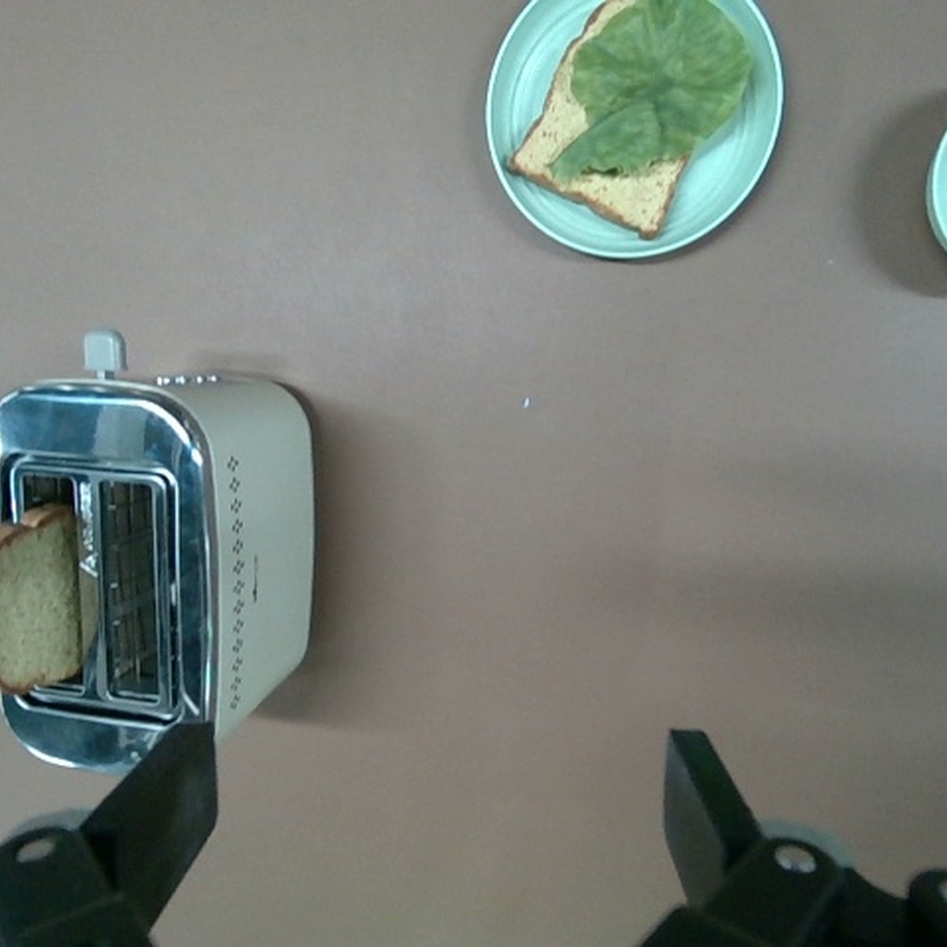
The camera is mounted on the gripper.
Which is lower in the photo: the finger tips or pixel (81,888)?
Pixel (81,888) is lower in the photo.
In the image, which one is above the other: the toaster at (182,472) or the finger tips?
In the image, the toaster at (182,472) is above the finger tips.
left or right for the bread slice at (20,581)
The side of the gripper that the bread slice at (20,581) is on is the left.
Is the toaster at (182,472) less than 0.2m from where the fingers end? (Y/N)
N
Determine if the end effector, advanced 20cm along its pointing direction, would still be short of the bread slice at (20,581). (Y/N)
Y
